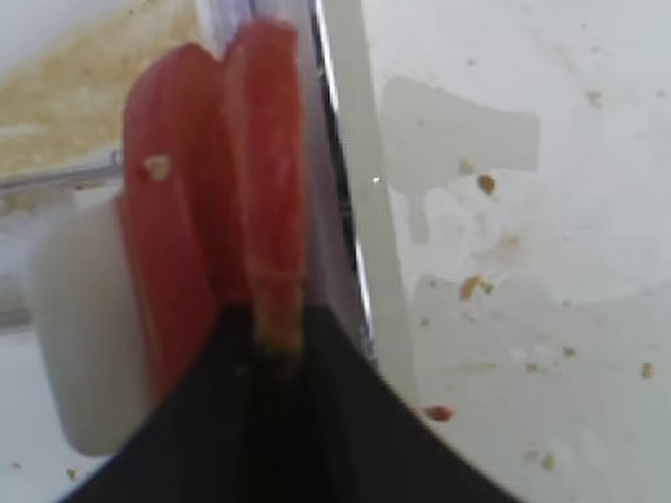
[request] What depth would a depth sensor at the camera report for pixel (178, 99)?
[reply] Roughly 12.4 cm
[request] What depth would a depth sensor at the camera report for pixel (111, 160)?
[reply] Roughly 17.1 cm
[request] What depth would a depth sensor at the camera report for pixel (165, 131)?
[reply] Roughly 12.2 cm
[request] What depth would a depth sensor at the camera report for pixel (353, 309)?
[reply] Roughly 18.2 cm
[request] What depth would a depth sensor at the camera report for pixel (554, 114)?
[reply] Roughly 16.8 cm
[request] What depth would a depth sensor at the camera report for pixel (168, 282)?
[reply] Roughly 12.2 cm
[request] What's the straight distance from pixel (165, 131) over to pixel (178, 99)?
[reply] Roughly 0.6 cm
